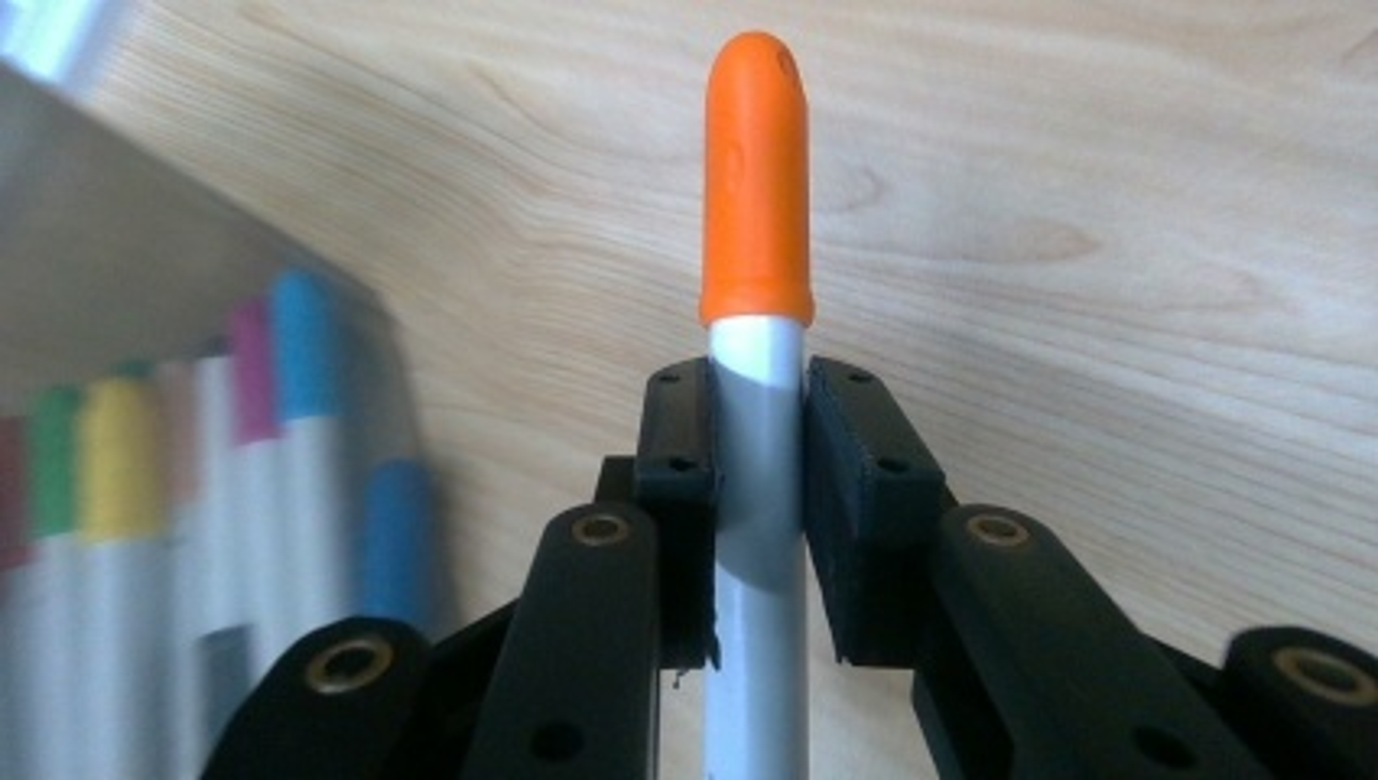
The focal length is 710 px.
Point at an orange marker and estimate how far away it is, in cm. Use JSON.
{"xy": [758, 300], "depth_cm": 10.3}
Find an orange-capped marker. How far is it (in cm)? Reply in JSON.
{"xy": [758, 108], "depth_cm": 10.9}
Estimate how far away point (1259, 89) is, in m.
0.157
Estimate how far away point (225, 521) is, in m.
0.197
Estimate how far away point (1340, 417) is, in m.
0.140
